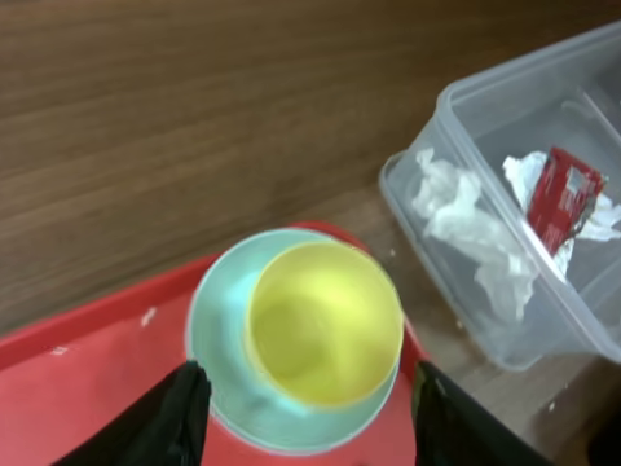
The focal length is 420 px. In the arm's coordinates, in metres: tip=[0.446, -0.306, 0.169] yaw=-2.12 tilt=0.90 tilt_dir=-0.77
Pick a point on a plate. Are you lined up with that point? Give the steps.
Plate: at (217, 356)
Going straight down, the gripper lands at: (238, 400)
Error right in the picture ≈ -0.011 m
Error up in the picture ≈ 0.022 m
Picture right, in the arm's axes = (cos(yaw), sin(yaw)) = (cos(-2.12), sin(-2.12)) = (-0.522, -0.853)
Picture up, in the arm's axes = (-sin(yaw), cos(yaw)) = (0.853, -0.522)
Move = error right · picture right + error up · picture up = -0.011 · (-0.522, -0.853) + 0.022 · (0.853, -0.522) = (0.025, -0.002) m
New position = tip + move = (0.446, -0.306) + (0.025, -0.002) = (0.471, -0.308) m
Length of the move = √(0.025² + (-0.002)²) = 0.025 m
Lined up (within 0.02 m)? 0.025 ≥ 0.02, so no
